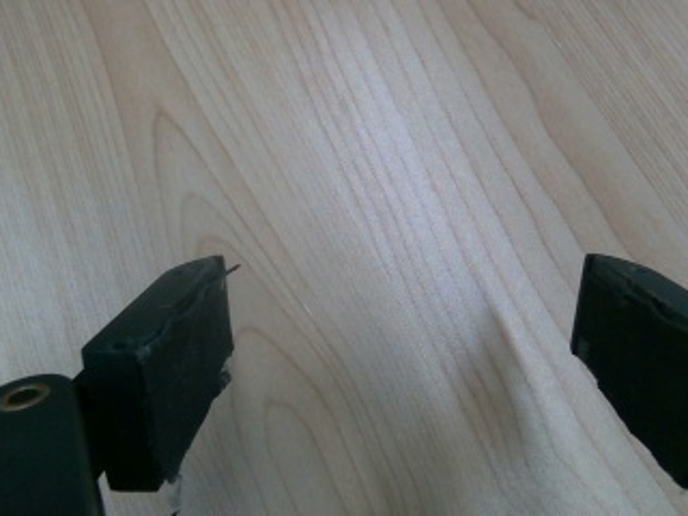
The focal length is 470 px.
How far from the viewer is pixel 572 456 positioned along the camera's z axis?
4.77 inches

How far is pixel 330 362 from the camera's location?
0.424ft

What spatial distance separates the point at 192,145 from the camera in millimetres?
148

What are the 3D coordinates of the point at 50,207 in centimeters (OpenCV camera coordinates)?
(-8.8, -1.5, 14.4)

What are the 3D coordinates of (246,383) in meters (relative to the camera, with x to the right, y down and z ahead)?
(-0.026, 0.034, 0.128)

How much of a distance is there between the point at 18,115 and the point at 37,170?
0.071ft

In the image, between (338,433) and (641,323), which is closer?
(641,323)

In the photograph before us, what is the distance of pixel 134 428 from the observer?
0.066 m

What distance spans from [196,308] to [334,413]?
6.1 centimetres

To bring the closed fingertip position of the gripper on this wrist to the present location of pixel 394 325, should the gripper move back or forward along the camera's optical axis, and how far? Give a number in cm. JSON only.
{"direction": "forward", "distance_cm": 2.0}

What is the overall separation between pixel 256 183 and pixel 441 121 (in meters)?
0.062

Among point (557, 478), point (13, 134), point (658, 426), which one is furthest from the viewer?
point (13, 134)

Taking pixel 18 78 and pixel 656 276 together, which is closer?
pixel 656 276

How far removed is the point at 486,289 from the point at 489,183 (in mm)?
33

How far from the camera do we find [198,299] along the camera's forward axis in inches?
3.17

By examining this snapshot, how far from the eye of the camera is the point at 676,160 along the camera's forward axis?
14.3cm

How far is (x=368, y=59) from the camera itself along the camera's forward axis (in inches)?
6.11

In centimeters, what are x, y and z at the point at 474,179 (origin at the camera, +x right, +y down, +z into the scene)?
(4.0, -2.4, 14.3)

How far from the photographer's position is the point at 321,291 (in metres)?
0.135

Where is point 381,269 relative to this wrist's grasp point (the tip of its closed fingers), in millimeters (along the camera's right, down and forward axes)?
(-3, -3, 24)

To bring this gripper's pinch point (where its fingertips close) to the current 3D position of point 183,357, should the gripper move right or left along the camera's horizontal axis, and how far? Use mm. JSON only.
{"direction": "left", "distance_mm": 39}

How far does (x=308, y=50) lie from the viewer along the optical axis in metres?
0.156

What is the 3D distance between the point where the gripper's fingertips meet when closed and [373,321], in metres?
0.024

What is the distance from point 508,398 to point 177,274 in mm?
92

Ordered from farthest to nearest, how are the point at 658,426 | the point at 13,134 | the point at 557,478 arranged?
the point at 13,134 > the point at 557,478 > the point at 658,426

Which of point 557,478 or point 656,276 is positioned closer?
point 656,276
